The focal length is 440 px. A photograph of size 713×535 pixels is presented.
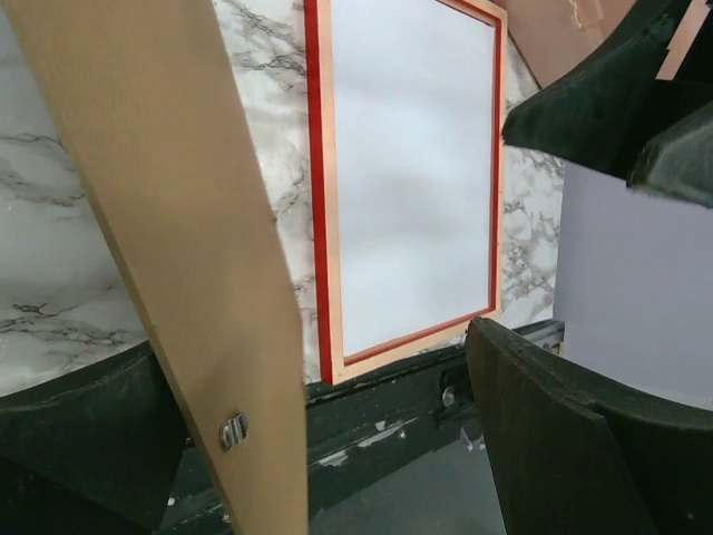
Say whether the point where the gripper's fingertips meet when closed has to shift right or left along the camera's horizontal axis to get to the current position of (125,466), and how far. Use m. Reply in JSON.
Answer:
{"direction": "left", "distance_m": 0.043}

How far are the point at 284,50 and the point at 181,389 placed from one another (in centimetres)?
35.7

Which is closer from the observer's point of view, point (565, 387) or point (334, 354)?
point (565, 387)

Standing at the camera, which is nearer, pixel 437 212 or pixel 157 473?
pixel 157 473

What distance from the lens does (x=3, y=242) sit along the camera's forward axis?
26.7 cm

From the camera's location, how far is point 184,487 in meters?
0.366

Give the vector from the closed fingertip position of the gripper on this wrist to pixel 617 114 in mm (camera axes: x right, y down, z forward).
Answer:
(132, -96, 61)

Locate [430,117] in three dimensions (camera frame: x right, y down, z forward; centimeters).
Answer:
(8.7, -19.1, 53.5)

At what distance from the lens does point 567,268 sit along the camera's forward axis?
2.794 feet

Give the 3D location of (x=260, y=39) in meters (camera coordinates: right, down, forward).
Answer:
(-0.085, -0.199, 0.370)

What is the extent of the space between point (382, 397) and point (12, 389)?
0.364 m

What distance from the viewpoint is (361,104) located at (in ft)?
1.497

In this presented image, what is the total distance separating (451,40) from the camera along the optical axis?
21.58 inches

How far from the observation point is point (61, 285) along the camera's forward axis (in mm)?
291

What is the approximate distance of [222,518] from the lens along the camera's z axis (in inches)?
15.35

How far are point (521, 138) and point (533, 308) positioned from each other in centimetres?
65.7

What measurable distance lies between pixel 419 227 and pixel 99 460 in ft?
1.596

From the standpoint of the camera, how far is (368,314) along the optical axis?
1.628 feet

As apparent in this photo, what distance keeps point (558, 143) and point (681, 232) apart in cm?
68.2

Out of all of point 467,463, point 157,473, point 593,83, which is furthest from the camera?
point 467,463

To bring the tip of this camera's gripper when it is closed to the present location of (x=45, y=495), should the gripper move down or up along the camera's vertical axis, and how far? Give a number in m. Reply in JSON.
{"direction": "down", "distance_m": 0.017}

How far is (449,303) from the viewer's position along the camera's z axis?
606mm

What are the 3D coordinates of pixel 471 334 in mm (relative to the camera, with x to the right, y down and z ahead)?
(36, 20, 140)

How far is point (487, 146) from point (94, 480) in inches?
25.01

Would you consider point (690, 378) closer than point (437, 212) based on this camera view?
No

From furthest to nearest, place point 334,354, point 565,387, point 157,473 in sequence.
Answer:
point 334,354, point 157,473, point 565,387

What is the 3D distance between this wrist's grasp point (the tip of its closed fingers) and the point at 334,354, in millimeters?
303
